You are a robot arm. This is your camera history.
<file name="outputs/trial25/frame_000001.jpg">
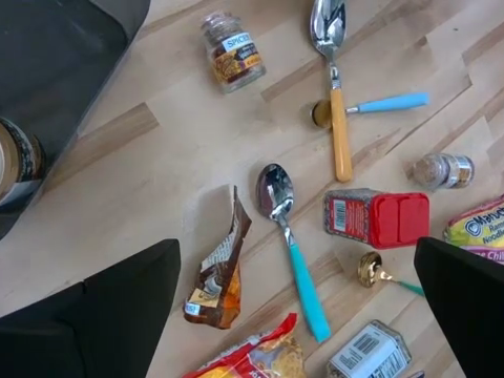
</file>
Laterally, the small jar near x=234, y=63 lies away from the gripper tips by 38 mm left.
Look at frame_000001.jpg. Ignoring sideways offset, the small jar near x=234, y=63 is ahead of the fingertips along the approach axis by 195 mm.
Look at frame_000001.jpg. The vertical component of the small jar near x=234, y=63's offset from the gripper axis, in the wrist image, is 59 mm up.
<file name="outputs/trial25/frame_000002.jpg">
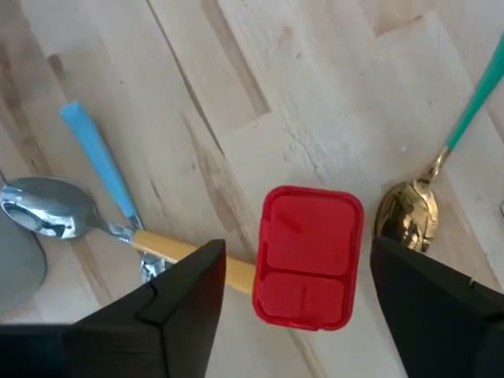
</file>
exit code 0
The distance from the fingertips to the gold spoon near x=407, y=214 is 129 mm.
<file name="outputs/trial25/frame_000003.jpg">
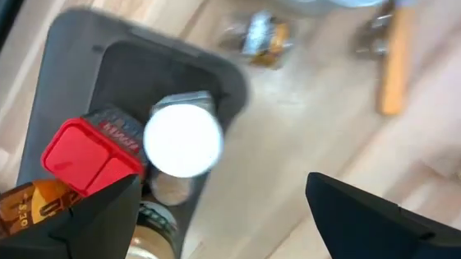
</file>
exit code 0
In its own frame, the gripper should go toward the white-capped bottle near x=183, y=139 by 20 mm left and 1 mm up.
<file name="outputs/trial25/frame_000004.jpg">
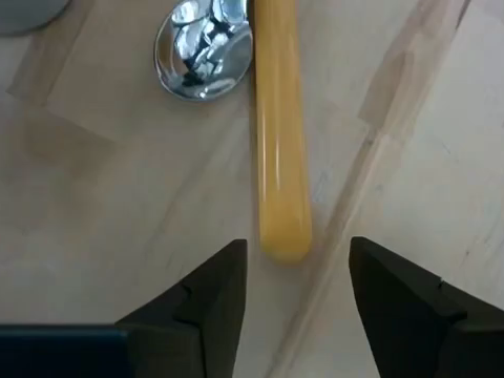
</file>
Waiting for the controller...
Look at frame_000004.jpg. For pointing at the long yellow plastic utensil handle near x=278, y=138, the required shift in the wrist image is up.
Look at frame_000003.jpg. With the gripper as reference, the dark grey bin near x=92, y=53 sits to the left.
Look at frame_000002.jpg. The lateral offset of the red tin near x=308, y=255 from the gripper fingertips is 8 mm right.
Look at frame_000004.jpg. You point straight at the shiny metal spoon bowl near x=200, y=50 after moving 32 mm left and 61 mm up.
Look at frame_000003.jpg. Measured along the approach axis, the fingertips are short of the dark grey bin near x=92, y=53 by 164 mm.
